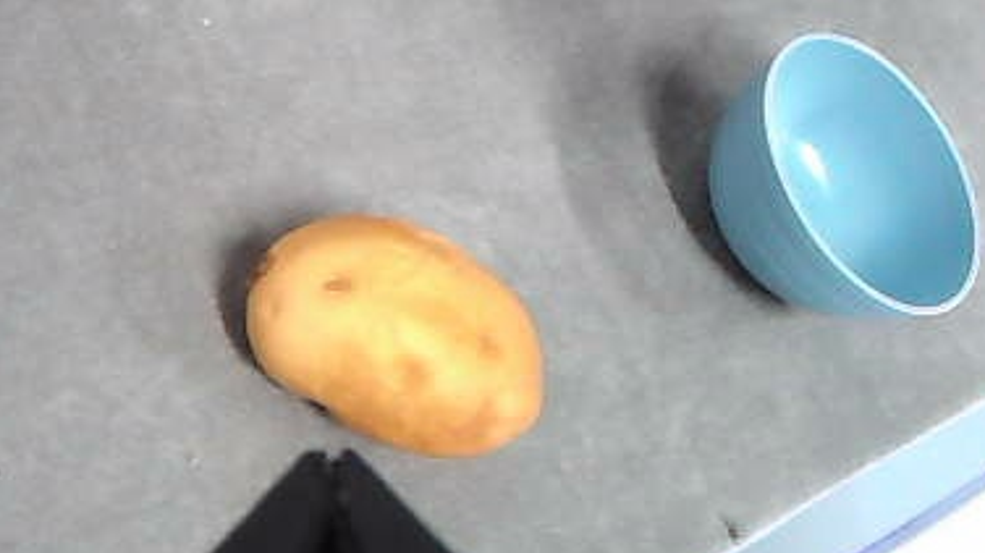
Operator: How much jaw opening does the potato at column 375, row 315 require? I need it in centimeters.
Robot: 6.5 cm.
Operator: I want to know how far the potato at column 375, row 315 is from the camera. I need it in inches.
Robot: 13.5 in.
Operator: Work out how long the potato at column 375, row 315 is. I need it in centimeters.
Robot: 9.7 cm.
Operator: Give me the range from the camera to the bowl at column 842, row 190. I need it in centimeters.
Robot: 52.2 cm.
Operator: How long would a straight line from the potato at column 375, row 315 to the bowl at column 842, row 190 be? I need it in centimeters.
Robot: 28.1 cm.
